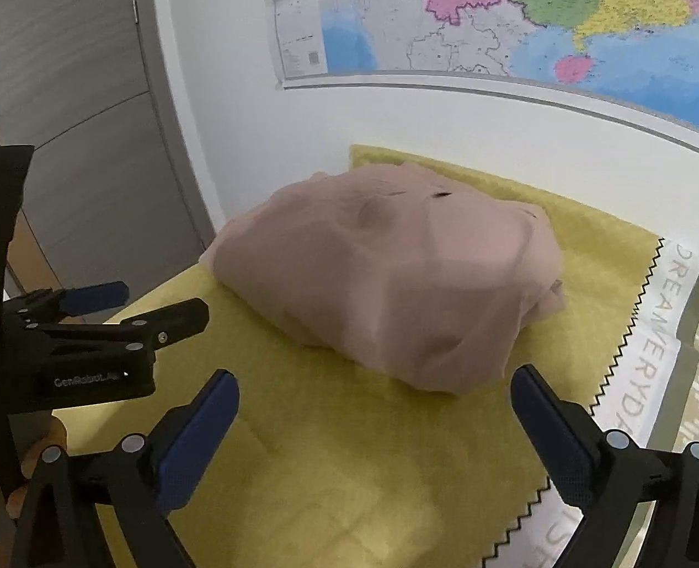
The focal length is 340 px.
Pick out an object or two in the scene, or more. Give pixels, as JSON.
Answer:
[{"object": "grey door", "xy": [69, 85]}]

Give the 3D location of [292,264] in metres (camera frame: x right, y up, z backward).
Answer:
(-0.045, 0.015, -0.266)

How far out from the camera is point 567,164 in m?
0.27

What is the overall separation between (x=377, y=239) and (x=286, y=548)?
21.6 cm

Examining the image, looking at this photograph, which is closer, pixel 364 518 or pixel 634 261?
pixel 364 518

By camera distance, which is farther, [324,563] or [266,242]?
[266,242]

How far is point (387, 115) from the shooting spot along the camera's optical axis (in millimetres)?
431

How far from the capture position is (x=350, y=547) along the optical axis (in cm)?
14.7

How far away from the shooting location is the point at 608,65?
0.601ft

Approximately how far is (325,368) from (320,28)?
50.5cm

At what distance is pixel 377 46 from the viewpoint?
379 mm

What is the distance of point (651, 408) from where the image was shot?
0.16 metres

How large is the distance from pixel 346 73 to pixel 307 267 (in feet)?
1.19

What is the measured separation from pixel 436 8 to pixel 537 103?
16.4 centimetres

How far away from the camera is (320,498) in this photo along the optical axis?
0.571 ft

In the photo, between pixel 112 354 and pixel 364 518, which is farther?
pixel 364 518

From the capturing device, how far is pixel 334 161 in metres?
0.58

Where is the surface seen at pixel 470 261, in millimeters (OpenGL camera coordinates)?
(78, 14, -212)
